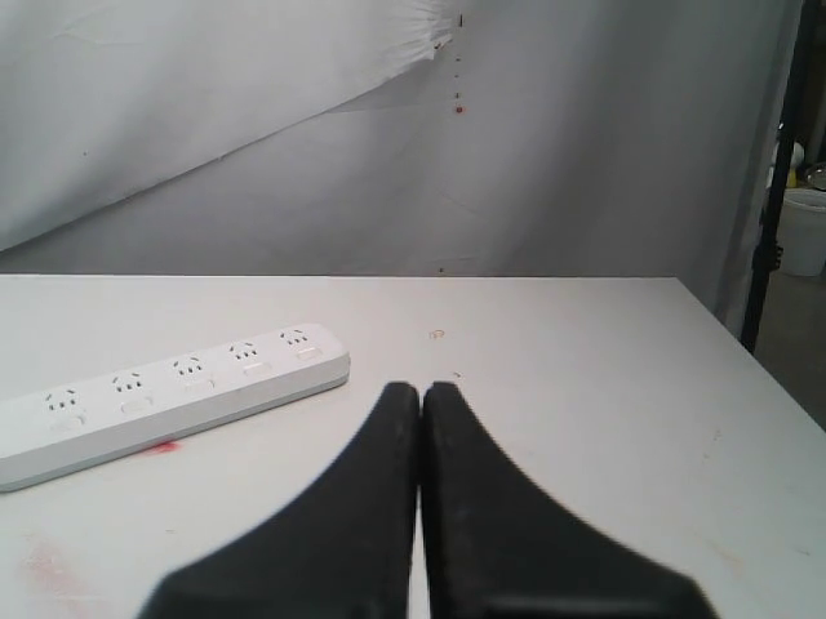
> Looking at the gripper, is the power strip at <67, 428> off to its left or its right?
Left.
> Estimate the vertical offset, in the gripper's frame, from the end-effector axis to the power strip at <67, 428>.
Down by 15.3 cm.
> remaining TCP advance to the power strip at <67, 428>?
24.7 cm.
